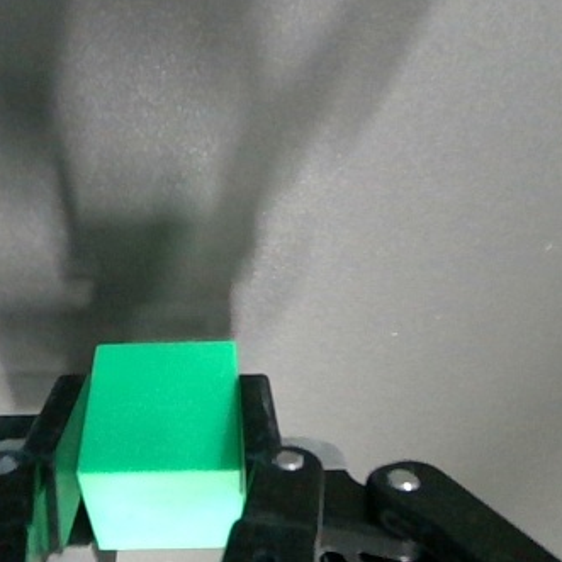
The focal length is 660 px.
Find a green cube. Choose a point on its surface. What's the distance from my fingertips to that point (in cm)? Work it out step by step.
Where the fingertips would meet: pixel (164, 441), depth ≈ 16.4 cm
Green cube: pixel (160, 472), depth ≈ 13.0 cm
Forward = object depth − fingertip depth = 13.0 − 16.4 = -3.4 cm
Right of the fingertips ≈ 0.1 cm
Down from the fingertips ≈ -0.6 cm
Distance = √(forward² + right² + down²) = √((-3.4)² + 0.1² + (-0.6)²) = 3.5 cm
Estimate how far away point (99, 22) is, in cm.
13.4
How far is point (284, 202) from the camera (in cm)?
16.2
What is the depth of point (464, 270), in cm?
17.6
